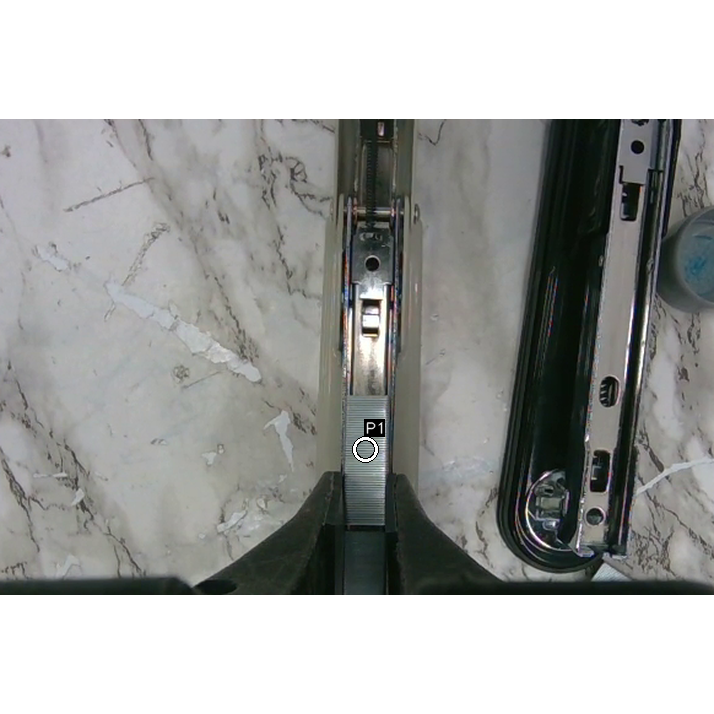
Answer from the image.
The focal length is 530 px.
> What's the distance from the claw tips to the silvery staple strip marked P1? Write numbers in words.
one centimetre
